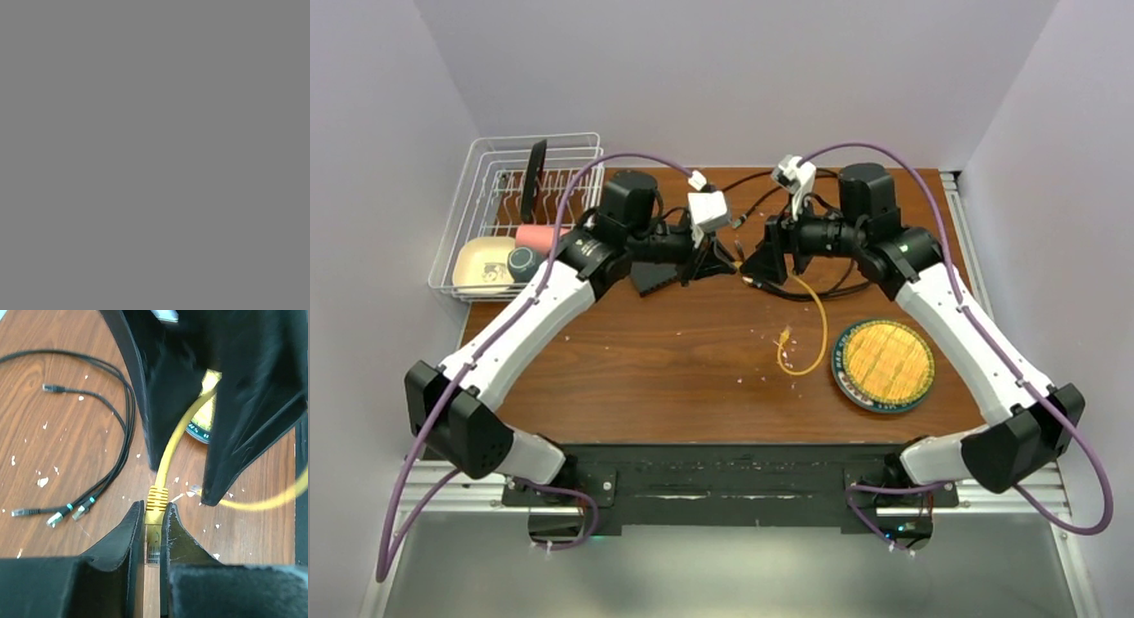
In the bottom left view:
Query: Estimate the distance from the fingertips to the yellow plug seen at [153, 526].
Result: ~1.5 cm
